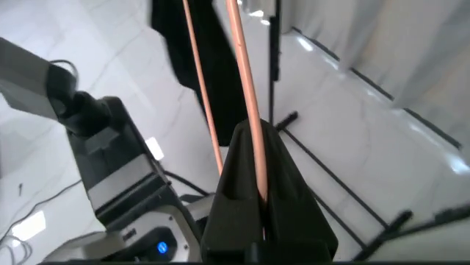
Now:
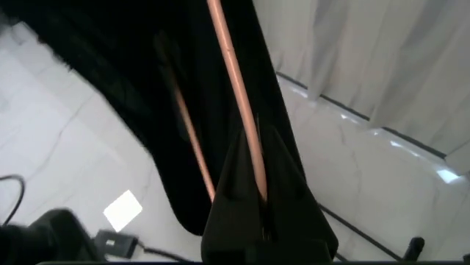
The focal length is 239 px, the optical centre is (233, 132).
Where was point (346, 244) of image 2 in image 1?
[340, 203]
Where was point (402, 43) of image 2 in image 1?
[443, 22]
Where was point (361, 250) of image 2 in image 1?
[351, 211]
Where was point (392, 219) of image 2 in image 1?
[389, 192]
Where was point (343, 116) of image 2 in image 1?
[368, 92]
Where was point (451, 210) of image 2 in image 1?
[449, 195]
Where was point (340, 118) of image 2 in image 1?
[365, 93]
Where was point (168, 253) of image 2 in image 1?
[185, 180]
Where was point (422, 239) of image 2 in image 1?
[411, 212]
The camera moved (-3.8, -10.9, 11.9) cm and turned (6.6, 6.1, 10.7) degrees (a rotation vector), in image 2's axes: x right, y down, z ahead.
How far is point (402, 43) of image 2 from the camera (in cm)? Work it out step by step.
Match in image 1: (443, 22)
Lens distortion: too large to triangulate
Estimated depth ≈ 98.0 cm
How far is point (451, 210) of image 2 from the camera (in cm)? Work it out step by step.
Match in image 1: (449, 195)
Lens distortion: too large to triangulate
Estimated depth ≈ 104.7 cm
